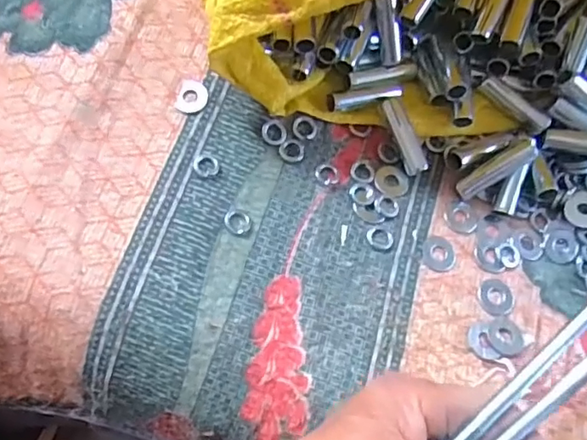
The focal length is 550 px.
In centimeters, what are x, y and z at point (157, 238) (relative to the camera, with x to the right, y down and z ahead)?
(-6.6, 0.9, 26.1)

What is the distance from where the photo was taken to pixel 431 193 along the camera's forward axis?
0.310 metres

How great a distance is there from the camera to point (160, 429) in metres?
0.277

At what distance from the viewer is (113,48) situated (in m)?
0.283

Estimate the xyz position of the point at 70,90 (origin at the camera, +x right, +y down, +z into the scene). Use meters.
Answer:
(-0.115, -0.067, 0.274)

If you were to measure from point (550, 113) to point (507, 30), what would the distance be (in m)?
0.052

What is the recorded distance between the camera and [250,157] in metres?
0.289

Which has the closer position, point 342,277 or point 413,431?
point 413,431

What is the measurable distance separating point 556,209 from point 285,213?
5.89 inches

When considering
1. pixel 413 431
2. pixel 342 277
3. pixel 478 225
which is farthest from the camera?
pixel 478 225

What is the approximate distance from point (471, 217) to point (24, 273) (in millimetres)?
231

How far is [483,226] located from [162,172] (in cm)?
17.5

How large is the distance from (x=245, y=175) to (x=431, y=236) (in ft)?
0.341

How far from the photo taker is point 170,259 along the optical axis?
25.9 centimetres

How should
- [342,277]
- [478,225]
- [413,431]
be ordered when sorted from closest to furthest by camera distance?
[413,431]
[342,277]
[478,225]

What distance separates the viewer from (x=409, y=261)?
0.292m

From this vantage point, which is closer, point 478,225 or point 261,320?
point 261,320

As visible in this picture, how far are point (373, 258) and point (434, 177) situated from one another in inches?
2.47

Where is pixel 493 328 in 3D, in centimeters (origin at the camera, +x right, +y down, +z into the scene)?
(10.0, 5.5, 28.8)

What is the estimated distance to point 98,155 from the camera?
268mm

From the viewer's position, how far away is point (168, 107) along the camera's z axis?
287 mm

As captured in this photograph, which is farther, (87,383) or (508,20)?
(508,20)

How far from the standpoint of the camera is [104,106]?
275mm
